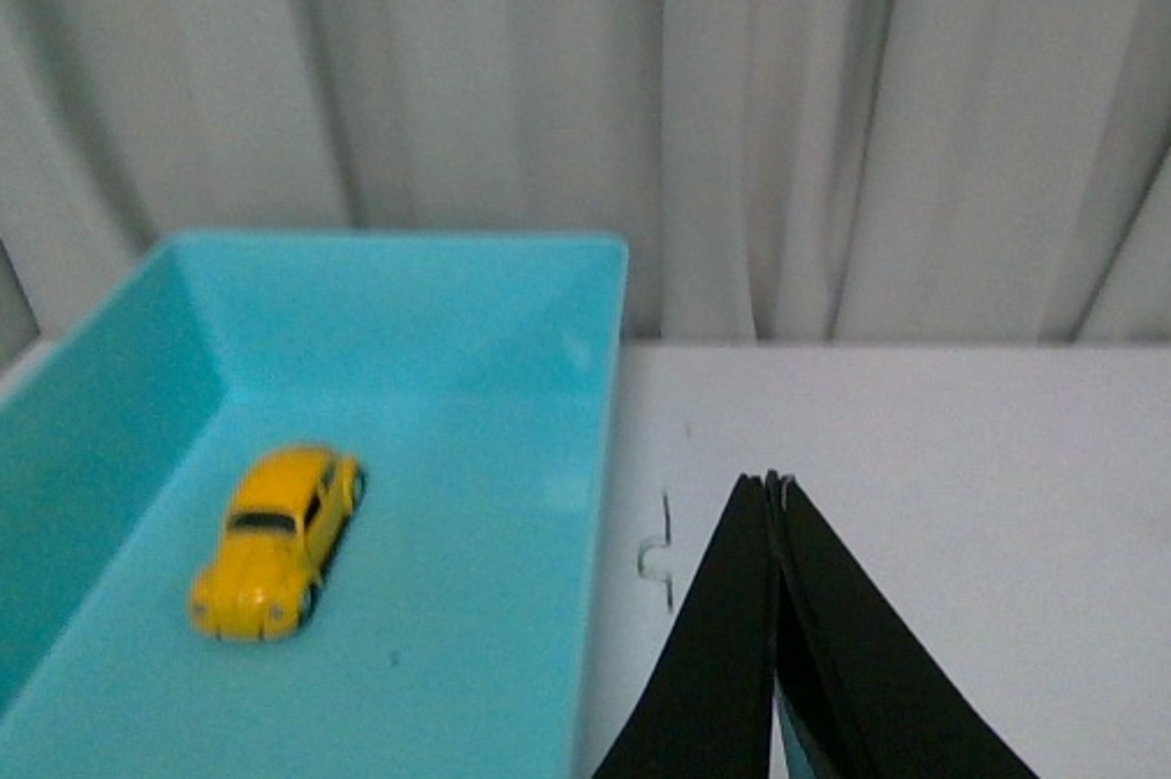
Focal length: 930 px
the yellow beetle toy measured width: 5 cm
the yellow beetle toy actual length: 9 cm
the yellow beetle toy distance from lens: 39 cm
